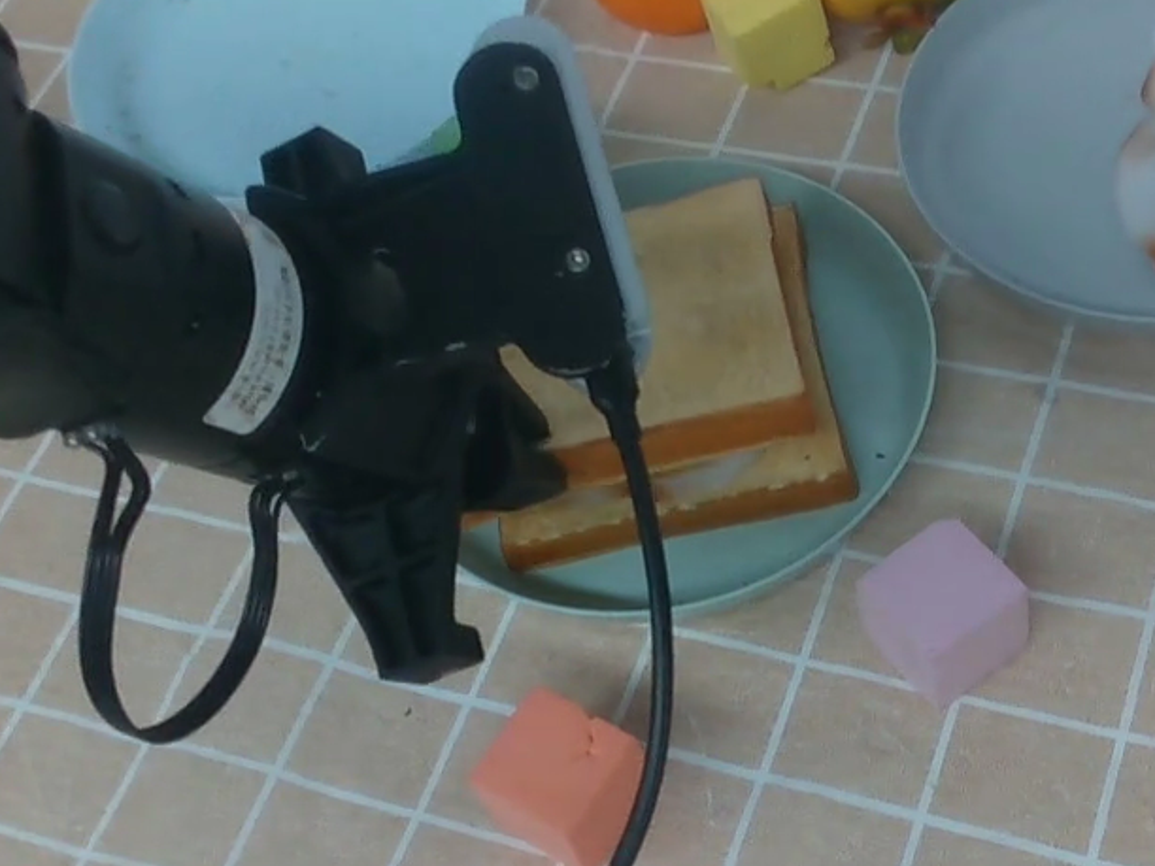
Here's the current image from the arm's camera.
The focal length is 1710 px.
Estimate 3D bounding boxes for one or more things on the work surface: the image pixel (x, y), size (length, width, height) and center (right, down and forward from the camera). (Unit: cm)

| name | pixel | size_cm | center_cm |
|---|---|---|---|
| purple block | [942, 610] | [3.9, 3.7, 3.4] | [10.6, 5.5, 49.0] |

